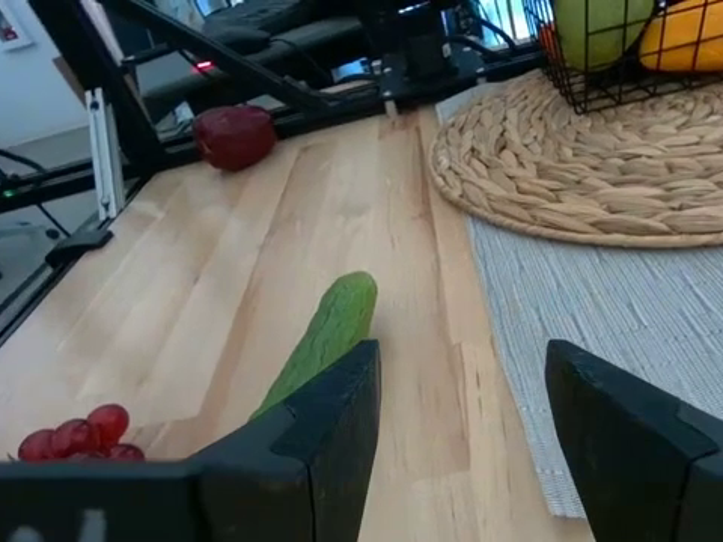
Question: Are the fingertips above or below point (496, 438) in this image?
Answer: Above

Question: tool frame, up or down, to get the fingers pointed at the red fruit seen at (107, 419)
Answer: down

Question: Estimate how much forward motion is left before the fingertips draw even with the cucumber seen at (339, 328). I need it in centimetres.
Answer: 11.9

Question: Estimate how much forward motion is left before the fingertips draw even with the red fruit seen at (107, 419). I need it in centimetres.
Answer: 9.1

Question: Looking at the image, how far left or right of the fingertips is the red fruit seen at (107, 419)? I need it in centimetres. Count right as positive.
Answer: -15.8

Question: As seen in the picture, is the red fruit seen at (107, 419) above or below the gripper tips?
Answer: Below

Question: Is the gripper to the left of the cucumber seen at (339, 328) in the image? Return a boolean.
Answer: False

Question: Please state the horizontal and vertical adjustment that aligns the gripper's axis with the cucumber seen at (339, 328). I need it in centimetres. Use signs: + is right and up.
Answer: [-5.2, -5.4]

